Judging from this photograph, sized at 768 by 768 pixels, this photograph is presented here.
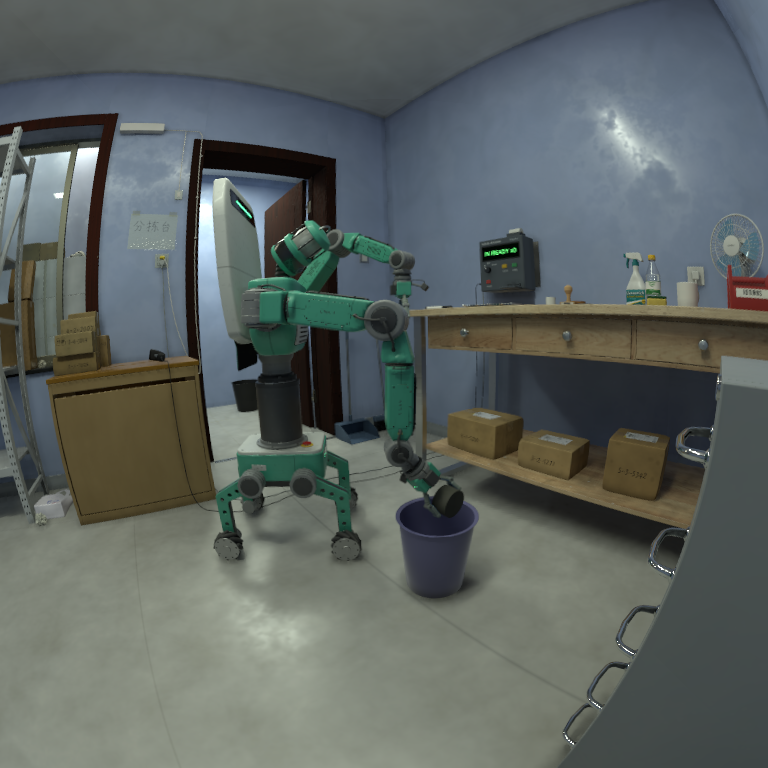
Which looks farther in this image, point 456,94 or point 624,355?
point 456,94

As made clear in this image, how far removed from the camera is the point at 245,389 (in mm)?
3455

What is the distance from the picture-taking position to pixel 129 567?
1003 mm

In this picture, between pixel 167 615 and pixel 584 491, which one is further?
pixel 584 491

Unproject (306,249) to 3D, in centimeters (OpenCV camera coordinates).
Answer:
(-26.3, -45.6, 115.3)

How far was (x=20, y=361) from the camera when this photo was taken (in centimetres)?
127.7

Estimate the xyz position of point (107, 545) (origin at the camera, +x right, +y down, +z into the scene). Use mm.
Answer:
(-1162, 679, 1104)

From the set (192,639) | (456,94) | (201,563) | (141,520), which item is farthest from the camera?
(456,94)

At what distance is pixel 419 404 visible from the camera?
5.703 feet

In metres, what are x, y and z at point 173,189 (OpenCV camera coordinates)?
(-1.307, -1.208, 1.761)

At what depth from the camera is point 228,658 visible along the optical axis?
70.0cm

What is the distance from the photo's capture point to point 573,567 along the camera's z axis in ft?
3.370

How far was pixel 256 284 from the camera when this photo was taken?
3.381 feet

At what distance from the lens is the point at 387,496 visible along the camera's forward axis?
1.701 meters

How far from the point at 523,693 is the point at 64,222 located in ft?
10.034

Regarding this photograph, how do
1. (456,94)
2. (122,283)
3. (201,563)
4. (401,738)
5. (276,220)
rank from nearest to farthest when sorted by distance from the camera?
(401,738) → (201,563) → (122,283) → (456,94) → (276,220)

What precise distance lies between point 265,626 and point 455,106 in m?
3.027

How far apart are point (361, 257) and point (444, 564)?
90.29 inches

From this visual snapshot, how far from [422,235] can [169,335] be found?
1.855m

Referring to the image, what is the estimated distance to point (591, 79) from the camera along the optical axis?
4.062 feet

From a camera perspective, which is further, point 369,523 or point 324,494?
point 369,523

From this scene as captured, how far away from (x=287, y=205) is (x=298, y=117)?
82.0cm

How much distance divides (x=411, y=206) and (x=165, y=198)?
1754mm
